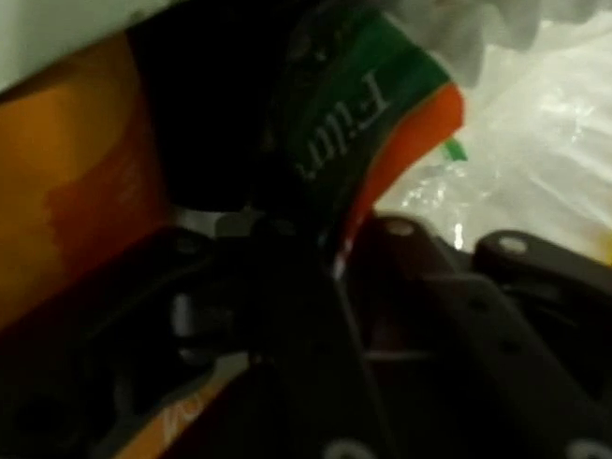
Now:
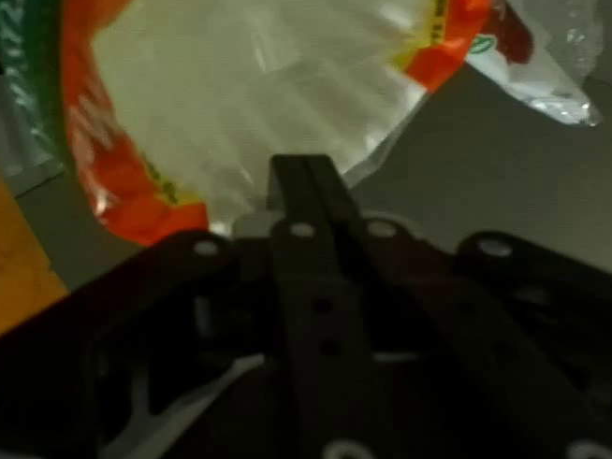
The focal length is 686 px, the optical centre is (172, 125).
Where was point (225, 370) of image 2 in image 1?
on the gripper
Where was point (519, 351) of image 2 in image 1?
on the gripper
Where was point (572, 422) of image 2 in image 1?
on the gripper
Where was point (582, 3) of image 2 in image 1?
out of view
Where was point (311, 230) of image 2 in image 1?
on the gripper
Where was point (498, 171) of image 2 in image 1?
out of view
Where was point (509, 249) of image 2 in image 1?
on the gripper
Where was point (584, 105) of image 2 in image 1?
out of view
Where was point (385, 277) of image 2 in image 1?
on the gripper
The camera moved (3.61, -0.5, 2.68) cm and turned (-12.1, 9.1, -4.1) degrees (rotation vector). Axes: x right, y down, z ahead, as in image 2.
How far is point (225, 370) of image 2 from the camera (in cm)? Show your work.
Same point in image 1: it moves with the camera, so can't triangulate
Depth ≈ 12.4 cm
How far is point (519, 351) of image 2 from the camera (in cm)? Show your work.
Same point in image 1: it moves with the camera, so can't triangulate
Depth ≈ 8.7 cm
